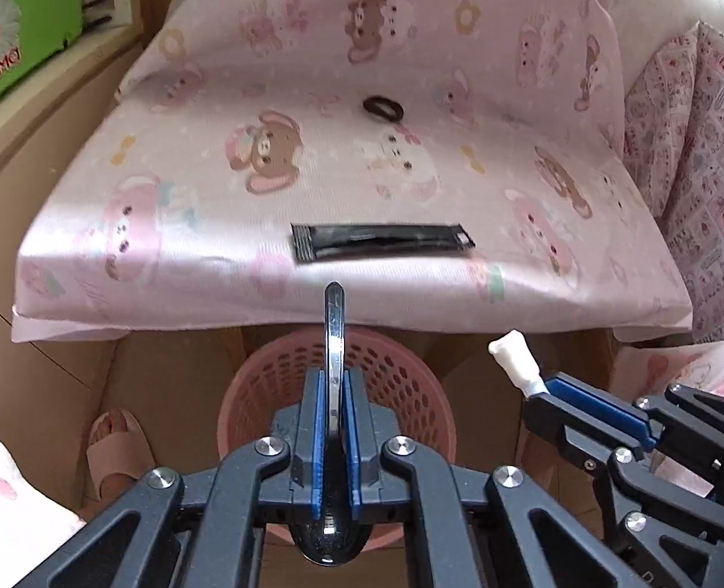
* **black plastic spoon visible:** yes
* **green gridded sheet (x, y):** green gridded sheet not visible
* **black sachet position in the image:** (380, 241)
* **the point at (243, 27) depth (from camera):** 21.6cm
